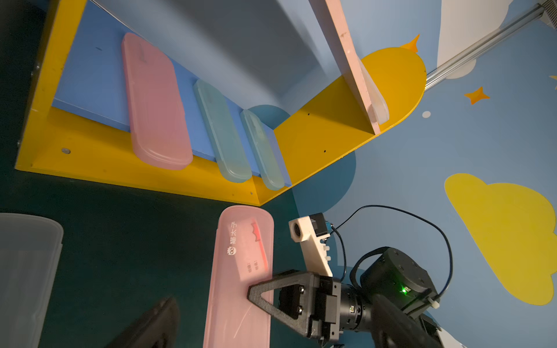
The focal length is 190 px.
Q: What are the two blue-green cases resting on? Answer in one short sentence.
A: They are resting on a blue and yellow shelf.
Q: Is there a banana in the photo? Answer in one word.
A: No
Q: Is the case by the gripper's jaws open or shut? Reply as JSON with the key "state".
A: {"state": "shut"}
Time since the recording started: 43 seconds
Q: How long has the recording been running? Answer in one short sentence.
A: The recording has been running for 43 seconds.
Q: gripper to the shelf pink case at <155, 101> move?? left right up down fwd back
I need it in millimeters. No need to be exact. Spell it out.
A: left by one hundred sixty-six millimetres, then up by sixty-seven millimetres, then forward by two hundred thirty-one millimetres
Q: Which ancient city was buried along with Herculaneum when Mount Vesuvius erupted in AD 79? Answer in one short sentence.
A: Pompeii was buried along with Herculaneum.
